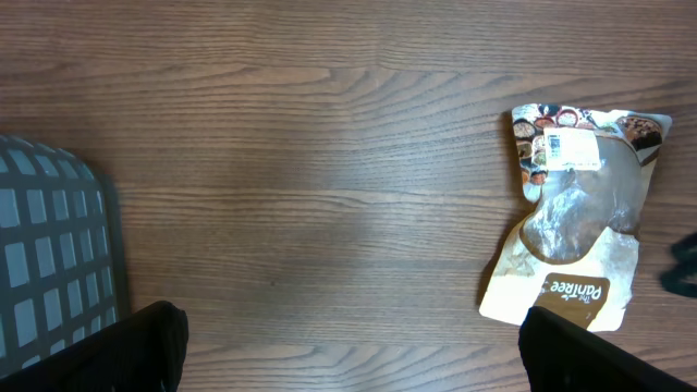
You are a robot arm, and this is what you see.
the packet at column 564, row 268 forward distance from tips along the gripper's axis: 7.9 in
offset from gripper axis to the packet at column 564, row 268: 8.1 in to the right, then 5.4 in down
